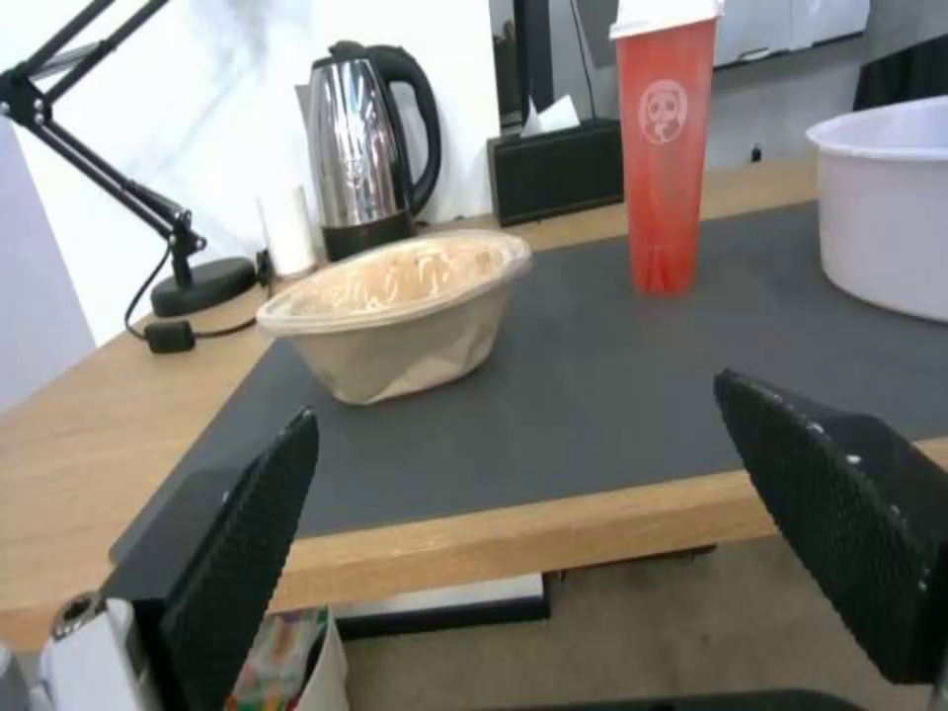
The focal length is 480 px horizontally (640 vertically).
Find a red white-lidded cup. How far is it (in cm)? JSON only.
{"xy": [664, 148], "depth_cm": 39.7}
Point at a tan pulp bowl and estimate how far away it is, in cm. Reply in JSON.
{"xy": [400, 306], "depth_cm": 30.8}
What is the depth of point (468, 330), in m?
0.344
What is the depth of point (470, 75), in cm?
80.3
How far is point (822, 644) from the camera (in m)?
1.126
